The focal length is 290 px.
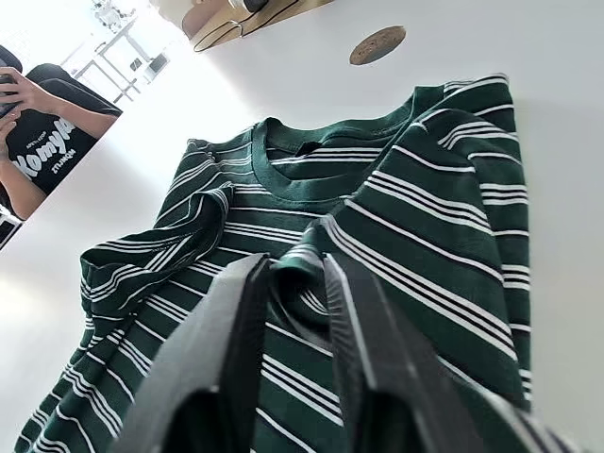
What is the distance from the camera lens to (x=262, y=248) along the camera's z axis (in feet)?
0.651

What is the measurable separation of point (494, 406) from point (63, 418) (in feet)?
0.874

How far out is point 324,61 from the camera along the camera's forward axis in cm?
30.7

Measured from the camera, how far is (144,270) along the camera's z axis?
0.223 m

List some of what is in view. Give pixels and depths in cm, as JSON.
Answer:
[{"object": "collar", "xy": [312, 160], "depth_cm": 21.0}]

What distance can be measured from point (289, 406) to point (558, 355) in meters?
0.105

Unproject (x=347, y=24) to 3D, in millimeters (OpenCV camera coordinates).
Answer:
(54, -250, 326)

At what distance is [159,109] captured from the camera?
529 millimetres

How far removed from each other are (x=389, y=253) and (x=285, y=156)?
144mm

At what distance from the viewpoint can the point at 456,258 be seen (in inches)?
4.56

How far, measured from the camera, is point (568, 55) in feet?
0.523

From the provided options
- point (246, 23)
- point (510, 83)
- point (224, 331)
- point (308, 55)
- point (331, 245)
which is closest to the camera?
point (224, 331)

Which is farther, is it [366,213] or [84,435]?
[84,435]

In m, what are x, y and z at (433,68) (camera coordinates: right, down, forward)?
(0.098, -0.129, 0.212)

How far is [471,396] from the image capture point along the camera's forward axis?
0.091 meters

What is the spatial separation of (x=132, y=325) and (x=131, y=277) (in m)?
0.037

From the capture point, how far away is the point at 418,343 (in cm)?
6.1

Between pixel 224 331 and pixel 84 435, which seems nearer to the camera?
pixel 224 331
